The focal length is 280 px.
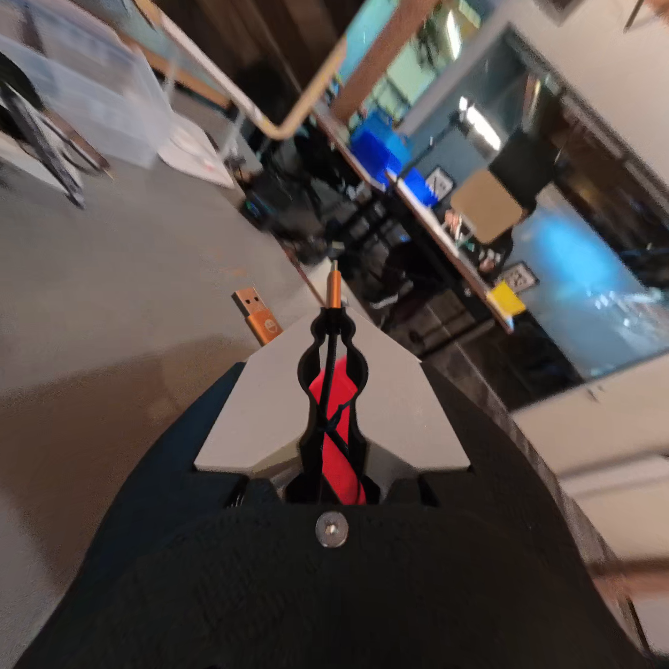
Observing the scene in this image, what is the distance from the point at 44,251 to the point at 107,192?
0.155 m

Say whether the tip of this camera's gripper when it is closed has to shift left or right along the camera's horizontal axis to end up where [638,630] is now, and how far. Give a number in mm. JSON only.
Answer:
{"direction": "right", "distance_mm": 2951}

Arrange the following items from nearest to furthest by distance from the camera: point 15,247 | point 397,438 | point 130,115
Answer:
point 397,438 < point 15,247 < point 130,115

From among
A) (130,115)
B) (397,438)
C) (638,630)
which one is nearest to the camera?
(397,438)

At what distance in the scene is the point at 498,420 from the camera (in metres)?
3.312

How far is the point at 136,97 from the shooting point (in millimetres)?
515

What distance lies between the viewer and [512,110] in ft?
10.238

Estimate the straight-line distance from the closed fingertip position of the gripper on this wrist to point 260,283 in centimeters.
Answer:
42.2

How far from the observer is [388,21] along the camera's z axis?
2293 millimetres

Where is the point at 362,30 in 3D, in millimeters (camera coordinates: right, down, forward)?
(336, -3639, 3360)

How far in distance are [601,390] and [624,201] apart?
202.5 cm

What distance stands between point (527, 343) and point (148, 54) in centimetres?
408.3

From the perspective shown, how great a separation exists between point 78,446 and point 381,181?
6.977ft

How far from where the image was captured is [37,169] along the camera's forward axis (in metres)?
0.272

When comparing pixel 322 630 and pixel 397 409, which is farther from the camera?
pixel 397 409

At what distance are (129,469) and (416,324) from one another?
312.1 centimetres

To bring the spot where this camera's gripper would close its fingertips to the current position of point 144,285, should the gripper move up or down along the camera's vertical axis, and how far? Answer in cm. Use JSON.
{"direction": "up", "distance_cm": 5.2}

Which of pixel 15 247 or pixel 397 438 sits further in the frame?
pixel 15 247

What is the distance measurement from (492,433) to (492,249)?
2.295m

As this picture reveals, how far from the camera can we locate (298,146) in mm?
2483

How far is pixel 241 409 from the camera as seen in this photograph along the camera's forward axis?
7.9 cm

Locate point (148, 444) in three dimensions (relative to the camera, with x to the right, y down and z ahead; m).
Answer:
(-0.185, 0.110, 0.280)

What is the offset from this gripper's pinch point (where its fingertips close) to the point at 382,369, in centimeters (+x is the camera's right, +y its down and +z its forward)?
(1.6, 2.5, -6.0)

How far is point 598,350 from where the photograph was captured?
315.6 centimetres

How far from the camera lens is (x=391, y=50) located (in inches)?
93.32

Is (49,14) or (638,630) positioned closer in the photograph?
(49,14)

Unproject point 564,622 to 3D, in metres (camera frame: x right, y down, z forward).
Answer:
(0.033, 0.041, 0.040)
